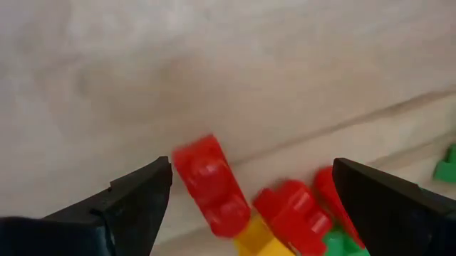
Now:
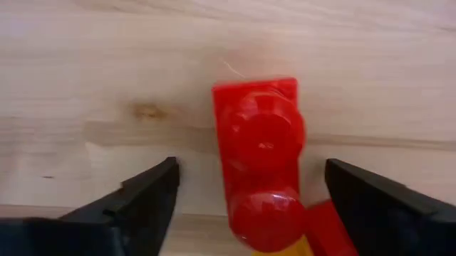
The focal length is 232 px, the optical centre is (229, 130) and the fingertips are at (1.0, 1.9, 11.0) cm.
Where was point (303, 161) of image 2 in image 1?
[239, 174]
